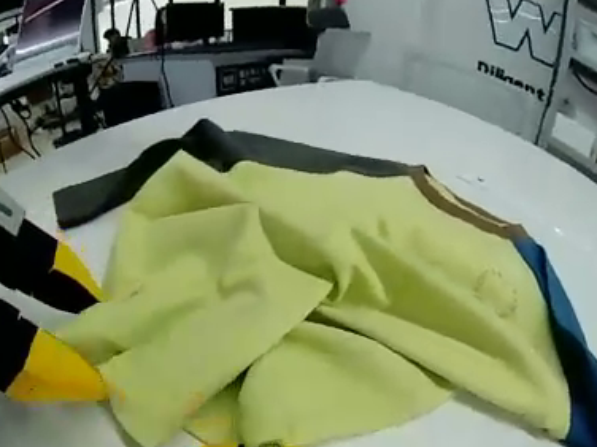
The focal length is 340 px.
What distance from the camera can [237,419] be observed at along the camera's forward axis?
0.383 feet

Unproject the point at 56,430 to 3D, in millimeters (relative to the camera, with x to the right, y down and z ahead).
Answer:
(-107, 88, 98)

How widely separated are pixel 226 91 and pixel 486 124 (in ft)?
5.422

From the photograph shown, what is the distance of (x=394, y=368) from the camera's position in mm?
145

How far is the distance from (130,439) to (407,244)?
200 millimetres

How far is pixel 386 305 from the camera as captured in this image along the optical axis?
7.02 inches

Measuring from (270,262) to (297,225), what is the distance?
26mm

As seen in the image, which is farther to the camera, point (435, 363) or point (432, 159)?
point (432, 159)

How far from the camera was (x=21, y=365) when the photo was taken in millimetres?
78

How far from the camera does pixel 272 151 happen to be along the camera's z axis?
35.8cm

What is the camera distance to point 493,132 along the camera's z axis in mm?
726

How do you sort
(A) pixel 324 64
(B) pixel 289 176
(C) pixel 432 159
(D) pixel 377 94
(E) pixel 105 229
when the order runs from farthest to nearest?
(A) pixel 324 64 > (D) pixel 377 94 > (C) pixel 432 159 > (B) pixel 289 176 > (E) pixel 105 229

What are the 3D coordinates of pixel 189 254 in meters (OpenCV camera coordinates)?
(-0.063, 0.017, 0.188)

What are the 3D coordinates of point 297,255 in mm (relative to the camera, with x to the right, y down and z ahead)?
(0, 18, 183)

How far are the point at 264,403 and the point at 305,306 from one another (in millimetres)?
55

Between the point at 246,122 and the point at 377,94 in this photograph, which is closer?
the point at 246,122

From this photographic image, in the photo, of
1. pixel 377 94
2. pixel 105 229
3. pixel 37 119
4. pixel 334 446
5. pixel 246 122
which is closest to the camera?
pixel 334 446

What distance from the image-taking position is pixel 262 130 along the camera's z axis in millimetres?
440

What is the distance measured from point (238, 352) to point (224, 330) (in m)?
0.014

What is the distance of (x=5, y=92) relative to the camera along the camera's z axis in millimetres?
330

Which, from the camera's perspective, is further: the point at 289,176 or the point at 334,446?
the point at 289,176

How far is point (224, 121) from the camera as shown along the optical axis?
1.550 feet

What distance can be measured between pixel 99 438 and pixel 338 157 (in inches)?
13.13
